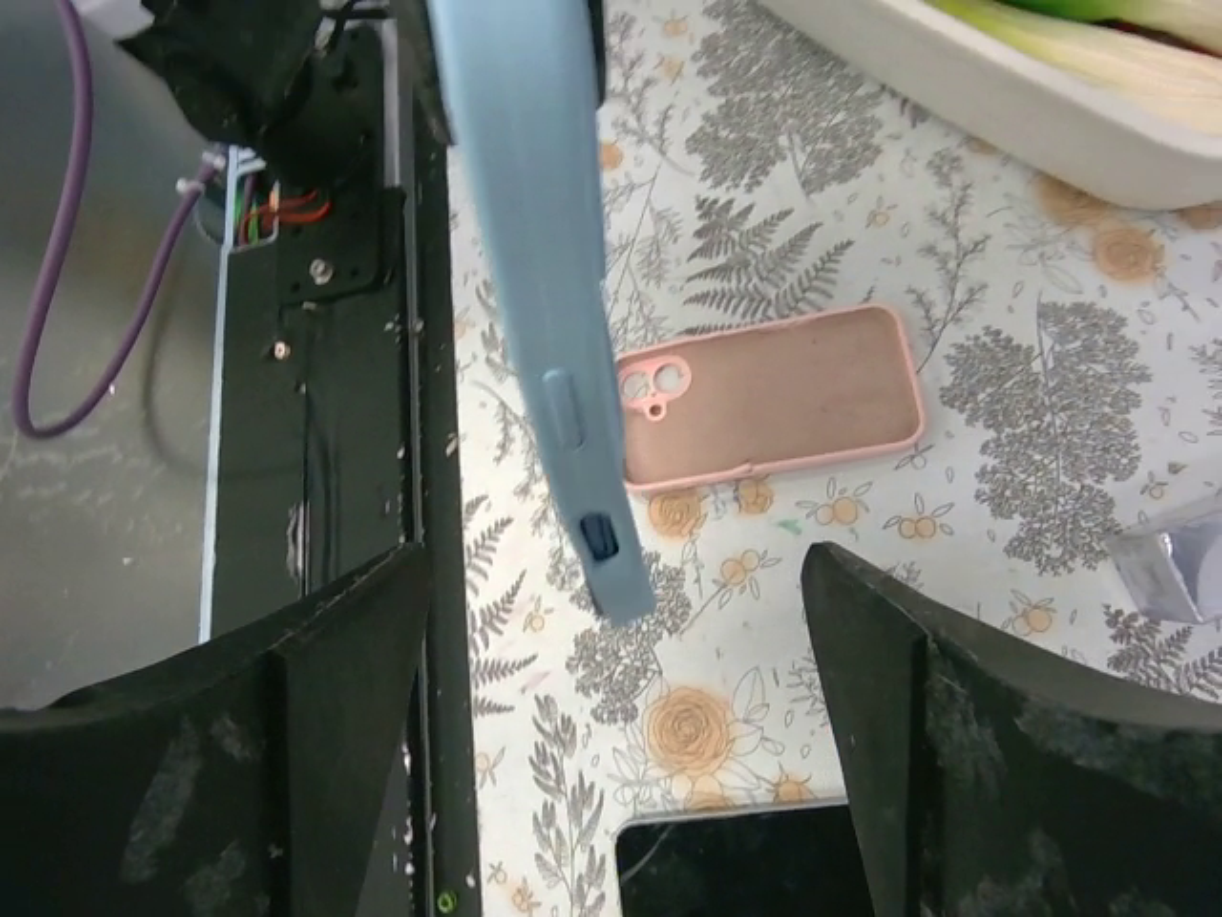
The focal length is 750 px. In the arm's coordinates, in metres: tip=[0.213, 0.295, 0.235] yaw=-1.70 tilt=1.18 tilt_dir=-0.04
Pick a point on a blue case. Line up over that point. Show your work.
Blue case: at (516, 58)
Where the gripper would land: (609, 563)
Gap right in the image ≈ 0.014 m (as if seen from straight overhead; perspective puts the point's pixel left of the landing spot)
Gap up in the image ≈ 0.027 m
Image right, in the arm's axes = (cos(yaw), sin(yaw)) = (cos(-1.70), sin(-1.70)) = (-0.129, -0.992)
Image up, in the arm's axes = (-sin(yaw), cos(yaw)) = (0.992, -0.129)
Move = gap right × image right + gap up × image up = 0.014 × (-0.129, -0.992) + 0.027 × (0.992, -0.129) = (0.025, -0.017) m
New position = tip + move = (0.213, 0.295) + (0.025, -0.017) = (0.238, 0.278) m
Distance to move = √(0.025² + (-0.017)²) = 0.030 m
Already lined up (within 0.02 m)? 0.030 ≥ 0.02, so no
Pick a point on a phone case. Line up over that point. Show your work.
Phone case: at (812, 390)
Where the gripper would land: (609, 563)
Gap right in the image ≈ 0.056 m
Gap up in the image ≈ 0.119 m
Image right, in the arm's axes = (cos(yaw), sin(yaw)) = (cos(-1.70), sin(-1.70)) = (-0.129, -0.992)
Image up, in the arm's axes = (-sin(yaw), cos(yaw)) = (0.992, -0.129)
Move = gap right × image right + gap up × image up = 0.056 × (-0.129, -0.992) + 0.119 × (0.992, -0.129) = (0.111, -0.071) m
New position = tip + move = (0.213, 0.295) + (0.111, -0.071) = (0.324, 0.224) m
Distance to move = √(0.111² + (-0.071)²) = 0.132 m
Already lined up (within 0.02 m)? 0.132 ≥ 0.02, so no
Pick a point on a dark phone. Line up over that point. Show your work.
Dark phone: at (783, 860)
Where the gripper would land: (609, 563)
Gap right in the image ≈ 0.028 m
Gap up in the image ≈ -0.094 m
Image right, in the arm's axes = (cos(yaw), sin(yaw)) = (cos(-1.70), sin(-1.70)) = (-0.129, -0.992)
Image up, in the arm's axes = (-sin(yaw), cos(yaw)) = (0.992, -0.129)
Move = gap right × image right + gap up × image up = 0.028 × (-0.129, -0.992) + (-0.094) × (0.992, -0.129) = (-0.097, -0.016) m
New position = tip + move = (0.213, 0.295) + (-0.097, -0.016) = (0.116, 0.279) m
Distance to move = √((-0.097)² + (-0.016)²) = 0.098 m
Already lined up (within 0.02 m)? 0.098 ≥ 0.02, so no
